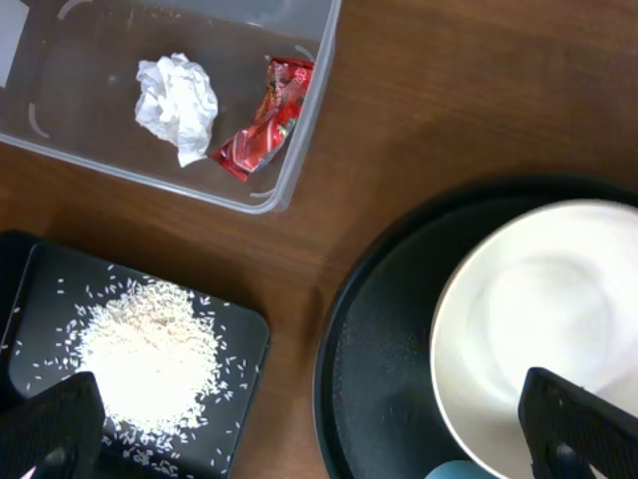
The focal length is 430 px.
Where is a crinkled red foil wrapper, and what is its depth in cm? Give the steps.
Location: (243, 155)
Edge pixels: (231, 172), (303, 60)
Apparent size = √((303 - 231)² + (172 - 60)²) = 133 px
Physical size ≈ 11.4 cm
Depth = focal length · physical size / apparent size = 430 · 11.4 / 133 = 36.9 cm
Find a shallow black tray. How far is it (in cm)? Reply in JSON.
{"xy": [386, 439], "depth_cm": 37.0}
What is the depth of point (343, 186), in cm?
39.0
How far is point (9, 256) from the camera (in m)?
0.396
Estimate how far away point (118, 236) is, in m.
0.410
